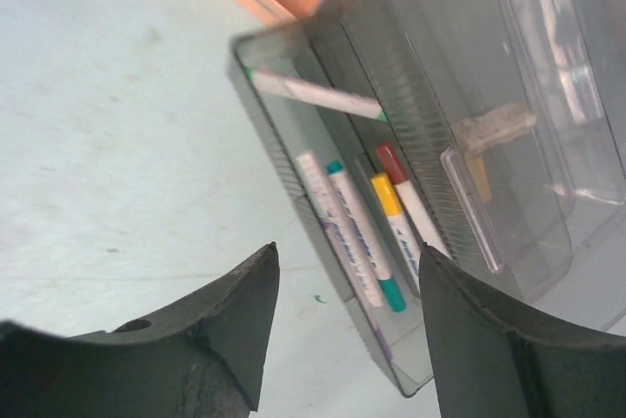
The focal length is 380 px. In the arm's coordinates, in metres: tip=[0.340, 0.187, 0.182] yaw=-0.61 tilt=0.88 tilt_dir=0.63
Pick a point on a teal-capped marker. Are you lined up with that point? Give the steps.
Teal-capped marker: at (363, 235)
Where the gripper would land if it went straight down: (304, 229)
Error right in the image: about 0.051 m
Error up in the image: about -0.010 m
Image right, in the arm's axes = (cos(yaw), sin(yaw)) = (cos(-0.61), sin(-0.61)) = (0.820, -0.573)
Image up, in the arm's axes = (-sin(yaw), cos(yaw)) = (0.573, 0.820)
Move = error right * image right + error up * image up = 0.051 * (0.820, -0.573) + (-0.010) * (0.573, 0.820) = (0.036, -0.037) m
Target = tip + move = (0.340, 0.187) + (0.036, -0.037) = (0.376, 0.150) m
Distance to move = sqrt(0.036^2 + (-0.037)^2) = 0.052 m
Lined up (within 0.02 m)? 0.052 >= 0.02, so no
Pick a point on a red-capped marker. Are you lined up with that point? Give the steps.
Red-capped marker: at (405, 193)
Where the gripper would land if it went straight down: (304, 229)
Error right in the image: about 0.082 m
Error up in the image: about 0.018 m
Image right, in the arm's axes = (cos(yaw), sin(yaw)) = (cos(-0.61), sin(-0.61)) = (0.820, -0.573)
Image up, in the arm's axes = (-sin(yaw), cos(yaw)) = (0.573, 0.820)
Move = error right * image right + error up * image up = 0.082 * (0.820, -0.573) + 0.018 * (0.573, 0.820) = (0.078, -0.032) m
Target = tip + move = (0.340, 0.187) + (0.078, -0.032) = (0.418, 0.155) m
Distance to move = sqrt(0.078^2 + (-0.032)^2) = 0.084 m
Lined up (within 0.02 m)? 0.084 >= 0.02, so no
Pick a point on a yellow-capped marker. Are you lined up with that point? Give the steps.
Yellow-capped marker: at (394, 216)
Where the gripper would land if it went straight down: (304, 229)
Error right in the image: about 0.074 m
Error up in the image: about 0.003 m
Image right, in the arm's axes = (cos(yaw), sin(yaw)) = (cos(-0.61), sin(-0.61)) = (0.820, -0.573)
Image up, in the arm's axes = (-sin(yaw), cos(yaw)) = (0.573, 0.820)
Move = error right * image right + error up * image up = 0.074 * (0.820, -0.573) + 0.003 * (0.573, 0.820) = (0.062, -0.040) m
Target = tip + move = (0.340, 0.187) + (0.062, -0.040) = (0.402, 0.147) m
Distance to move = sqrt(0.062^2 + (-0.040)^2) = 0.074 m
Lined up (within 0.02 m)? 0.074 >= 0.02, so no
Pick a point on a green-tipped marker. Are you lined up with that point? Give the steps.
Green-tipped marker: at (316, 94)
Where the gripper would land if it went straight down: (304, 229)
Error right in the image: about 0.015 m
Error up in the image: about 0.083 m
Image right, in the arm's axes = (cos(yaw), sin(yaw)) = (cos(-0.61), sin(-0.61)) = (0.820, -0.573)
Image up, in the arm's axes = (-sin(yaw), cos(yaw)) = (0.573, 0.820)
Move = error right * image right + error up * image up = 0.015 * (0.820, -0.573) + 0.083 * (0.573, 0.820) = (0.060, 0.059) m
Target = tip + move = (0.340, 0.187) + (0.060, 0.059) = (0.400, 0.246) m
Distance to move = sqrt(0.060^2 + 0.059^2) = 0.084 m
Lined up (within 0.02 m)? 0.084 >= 0.02, so no
